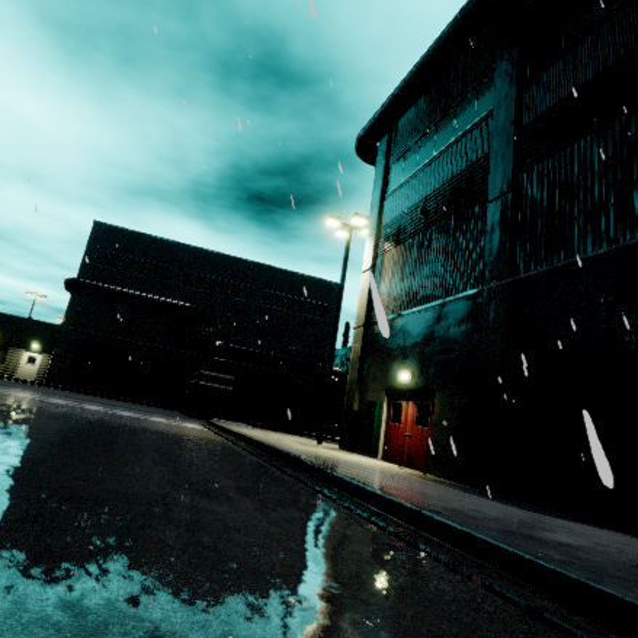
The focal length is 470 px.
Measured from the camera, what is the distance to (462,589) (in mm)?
3913

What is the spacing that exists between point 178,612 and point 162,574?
485 millimetres

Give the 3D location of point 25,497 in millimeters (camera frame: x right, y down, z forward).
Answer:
(-2400, 1448, 3680)

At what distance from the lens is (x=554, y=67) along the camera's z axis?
1220 centimetres

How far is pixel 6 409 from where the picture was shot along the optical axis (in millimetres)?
10781

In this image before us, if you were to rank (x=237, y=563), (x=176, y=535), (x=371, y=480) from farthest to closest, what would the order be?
(x=371, y=480), (x=176, y=535), (x=237, y=563)

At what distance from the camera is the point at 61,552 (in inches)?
107

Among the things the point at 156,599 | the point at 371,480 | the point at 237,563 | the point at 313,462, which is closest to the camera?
the point at 156,599

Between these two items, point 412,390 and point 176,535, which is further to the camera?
point 412,390

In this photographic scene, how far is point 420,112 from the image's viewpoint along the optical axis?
19.0m

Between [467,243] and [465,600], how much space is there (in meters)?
11.9

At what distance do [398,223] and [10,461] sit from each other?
16246mm

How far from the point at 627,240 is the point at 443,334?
572cm

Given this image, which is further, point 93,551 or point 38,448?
point 38,448

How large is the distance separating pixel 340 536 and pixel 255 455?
7.14 meters

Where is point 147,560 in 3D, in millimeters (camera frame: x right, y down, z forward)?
(-1082, 1494, 2938)

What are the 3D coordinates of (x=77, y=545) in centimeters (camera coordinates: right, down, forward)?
(-152, 141, 290)

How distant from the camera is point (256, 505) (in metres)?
5.49

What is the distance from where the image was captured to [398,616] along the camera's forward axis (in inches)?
118

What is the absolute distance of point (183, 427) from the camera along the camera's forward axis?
1752 centimetres

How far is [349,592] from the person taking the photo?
323 centimetres

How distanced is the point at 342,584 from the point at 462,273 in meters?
11.9

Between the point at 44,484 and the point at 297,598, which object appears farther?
the point at 44,484
